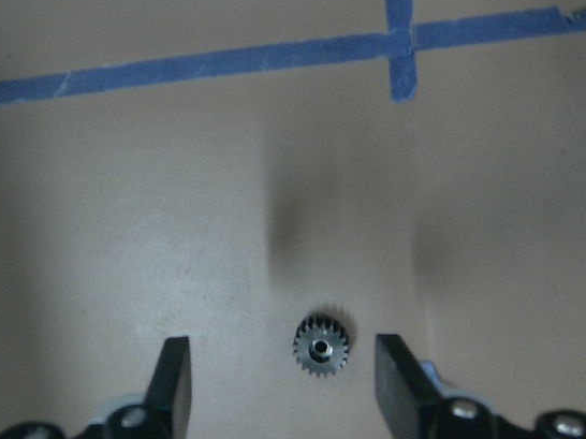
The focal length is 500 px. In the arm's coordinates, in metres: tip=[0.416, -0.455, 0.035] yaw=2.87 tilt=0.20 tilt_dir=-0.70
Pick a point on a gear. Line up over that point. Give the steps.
Gear: at (322, 341)
Where the gripper would land: (293, 318)
Gap right in the picture ≈ 0.012 m
Gap up in the picture ≈ -0.009 m
Picture right, in the arm's axes = (cos(yaw), sin(yaw)) = (cos(2.87), sin(2.87)) = (-0.963, 0.268)
Picture up, in the arm's axes = (-sin(yaw), cos(yaw)) = (-0.268, -0.963)
Move = gap right × picture right + gap up × picture up = 0.012 × (-0.963, 0.268) + (-0.009) × (-0.268, -0.963) = (-0.009, 0.012) m
Goal = tip + move = (0.416, -0.455) + (-0.009, 0.012) = (0.407, -0.443) m
Distance to move = √((-0.009)² + 0.012²) = 0.015 m
Lined up before moving (within 0.02 m)? 0.015 < 0.02, so yes
